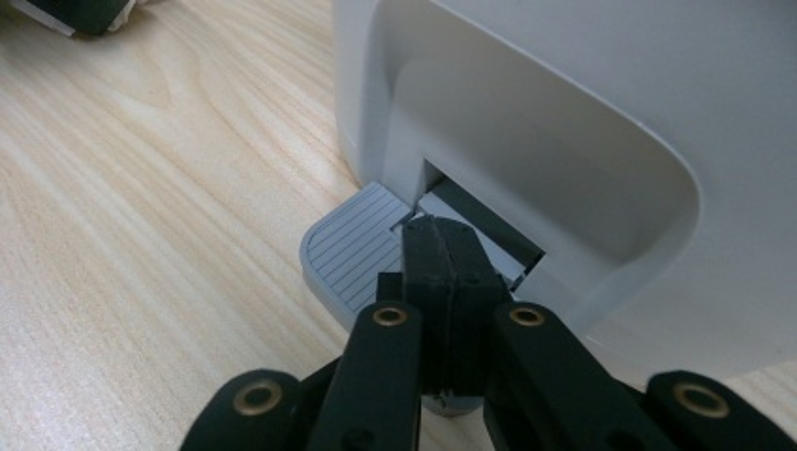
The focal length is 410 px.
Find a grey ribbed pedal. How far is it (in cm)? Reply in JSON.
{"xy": [350, 250], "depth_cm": 11.3}
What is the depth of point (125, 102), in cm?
15.3
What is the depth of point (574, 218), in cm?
8.5
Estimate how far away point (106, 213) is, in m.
0.124
